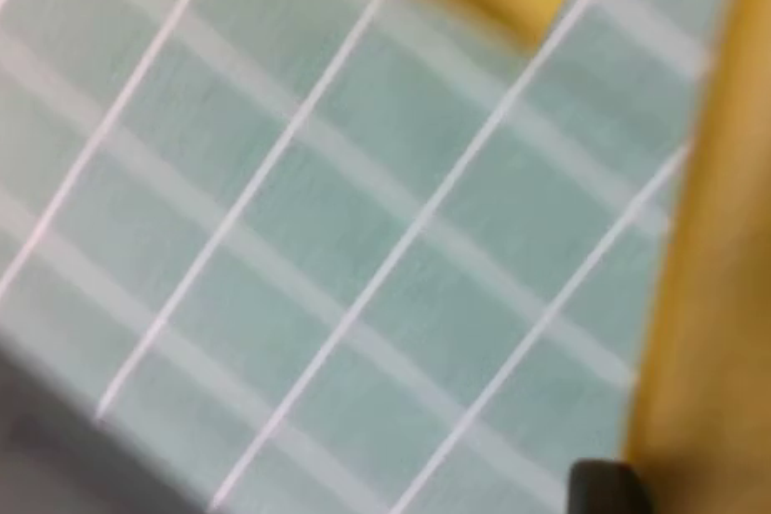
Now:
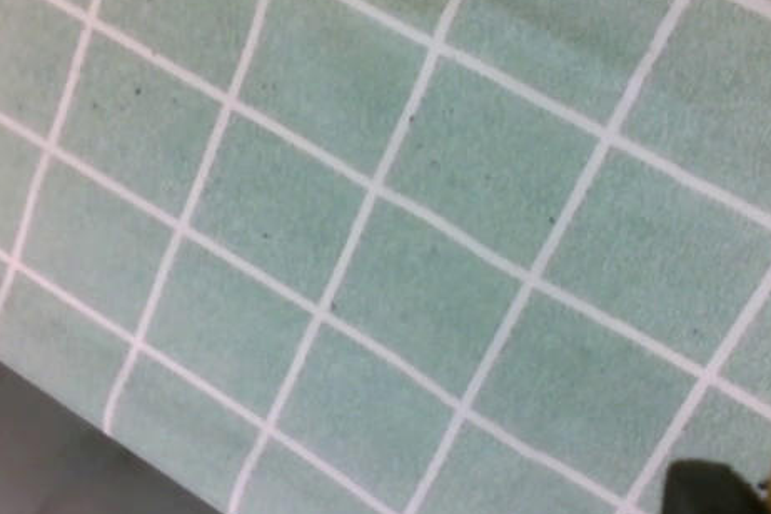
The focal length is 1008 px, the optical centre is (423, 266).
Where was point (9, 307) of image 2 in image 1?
[18, 272]
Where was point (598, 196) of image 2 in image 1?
[619, 255]
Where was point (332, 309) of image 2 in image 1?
[360, 318]
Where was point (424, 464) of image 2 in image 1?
[421, 466]
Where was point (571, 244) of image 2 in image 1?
[589, 292]
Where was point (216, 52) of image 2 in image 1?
[294, 73]
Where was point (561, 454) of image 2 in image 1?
[548, 469]
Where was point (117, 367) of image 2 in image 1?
[126, 345]
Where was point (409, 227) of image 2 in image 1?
[448, 256]
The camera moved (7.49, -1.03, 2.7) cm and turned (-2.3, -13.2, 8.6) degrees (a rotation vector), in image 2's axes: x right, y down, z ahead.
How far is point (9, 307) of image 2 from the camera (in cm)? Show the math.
In image 1: (18, 272)
Lens distortion: small
Without the rotation = (18, 272) rotated by (2.3, 13.2, -8.6) degrees = (270, 272)
Disparity in x = 270 − 9 = 261 px
Pixels from centre = 270 − 423 = -153 px
Depth = (focal length × move right − pixels from centre × move ahead) ÷ disparity = (1008 × 7.49 − (-153) × 2.7) ÷ 261 = (7549.92 − (-413.1)) ÷ 261 = 7963.02 ÷ 261 = 30.5 cm
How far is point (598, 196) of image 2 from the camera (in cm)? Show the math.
In image 1: (619, 255)
Lens distortion: small
Without the rotation = (619, 255) rotated by (2.3, 13.2, -8.6) degrees = (868, 162)
Disparity in x = 868 − 598 = 270 px
Pixels from centre = 868 − 423 = 445 px
Depth = (focal length × move right − pixels from centre × move ahead) ÷ disparity = (1008 × 7.49 − 445 × 2.7) ÷ 270 = (7549.92 − 1201.5) ÷ 270 = 6348.42 ÷ 270 = 23.5 cm
